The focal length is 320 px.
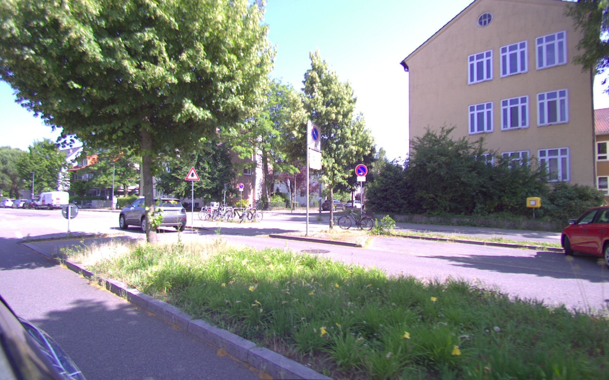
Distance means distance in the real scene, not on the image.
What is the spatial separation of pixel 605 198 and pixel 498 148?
7.36m

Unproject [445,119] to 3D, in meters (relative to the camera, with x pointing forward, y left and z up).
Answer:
(23.95, -11.04, 5.15)

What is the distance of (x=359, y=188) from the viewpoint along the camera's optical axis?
30.6 m

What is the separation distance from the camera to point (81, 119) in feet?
22.4

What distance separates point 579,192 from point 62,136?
2087 centimetres

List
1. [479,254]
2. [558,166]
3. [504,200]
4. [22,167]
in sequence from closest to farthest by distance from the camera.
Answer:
1. [479,254]
2. [504,200]
3. [558,166]
4. [22,167]

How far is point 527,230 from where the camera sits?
49.7 feet

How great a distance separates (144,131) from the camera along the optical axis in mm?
6821

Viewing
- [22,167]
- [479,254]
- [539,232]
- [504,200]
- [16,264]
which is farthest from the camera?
[22,167]

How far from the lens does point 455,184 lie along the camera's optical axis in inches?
671

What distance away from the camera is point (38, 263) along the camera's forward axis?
745 centimetres

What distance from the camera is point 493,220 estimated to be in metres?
16.1

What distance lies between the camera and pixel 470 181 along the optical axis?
55.2 feet

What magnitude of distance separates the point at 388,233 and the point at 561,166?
13.4 meters

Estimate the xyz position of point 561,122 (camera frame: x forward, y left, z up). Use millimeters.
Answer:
(19543, -16150, 3978)

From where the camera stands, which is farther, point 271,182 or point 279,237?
point 271,182

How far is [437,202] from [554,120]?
9.45 metres

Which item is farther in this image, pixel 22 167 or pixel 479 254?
pixel 22 167

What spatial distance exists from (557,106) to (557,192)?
5.20 metres

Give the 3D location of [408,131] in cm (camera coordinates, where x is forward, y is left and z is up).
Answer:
(2579, -885, 455)

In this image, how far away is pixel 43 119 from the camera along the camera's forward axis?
267 inches

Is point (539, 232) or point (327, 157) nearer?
point (327, 157)

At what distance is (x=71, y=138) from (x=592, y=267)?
12.1 metres
